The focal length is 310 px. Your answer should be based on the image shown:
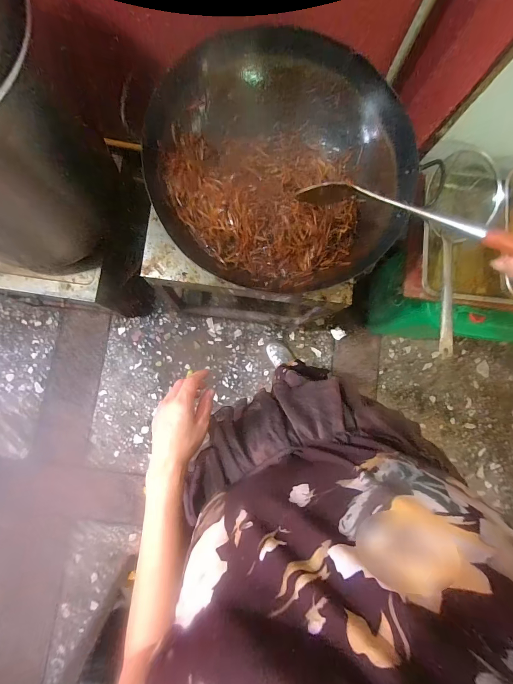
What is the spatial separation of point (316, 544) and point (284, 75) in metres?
0.865

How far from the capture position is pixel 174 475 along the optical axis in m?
0.375

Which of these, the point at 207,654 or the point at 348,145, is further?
the point at 348,145

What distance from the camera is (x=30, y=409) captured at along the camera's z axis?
134.2 centimetres

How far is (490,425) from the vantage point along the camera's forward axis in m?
1.552

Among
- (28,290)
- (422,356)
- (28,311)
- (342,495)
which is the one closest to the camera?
(342,495)

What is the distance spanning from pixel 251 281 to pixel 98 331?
982mm

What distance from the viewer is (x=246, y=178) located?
0.628 m

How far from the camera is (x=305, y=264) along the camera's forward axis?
2.108 feet

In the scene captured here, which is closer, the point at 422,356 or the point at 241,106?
the point at 241,106

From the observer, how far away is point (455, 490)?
0.217 m

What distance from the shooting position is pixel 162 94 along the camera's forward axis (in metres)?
0.599

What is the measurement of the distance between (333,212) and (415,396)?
1.244m

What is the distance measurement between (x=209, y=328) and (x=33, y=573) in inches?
54.26

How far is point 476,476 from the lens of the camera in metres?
1.522

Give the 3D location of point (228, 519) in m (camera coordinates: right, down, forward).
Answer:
(-0.022, 0.140, 0.243)

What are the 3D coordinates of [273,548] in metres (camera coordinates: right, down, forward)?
(0.011, 0.138, 0.205)

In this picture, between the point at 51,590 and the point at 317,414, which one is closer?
the point at 317,414

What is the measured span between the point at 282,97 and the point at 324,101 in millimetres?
95

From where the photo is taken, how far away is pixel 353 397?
458mm

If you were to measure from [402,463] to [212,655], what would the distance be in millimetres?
175

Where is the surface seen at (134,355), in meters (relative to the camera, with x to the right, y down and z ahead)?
(-0.548, 0.063, 1.384)

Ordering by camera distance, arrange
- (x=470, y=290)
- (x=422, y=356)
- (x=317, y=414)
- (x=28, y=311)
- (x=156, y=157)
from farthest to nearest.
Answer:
(x=422, y=356), (x=28, y=311), (x=470, y=290), (x=156, y=157), (x=317, y=414)
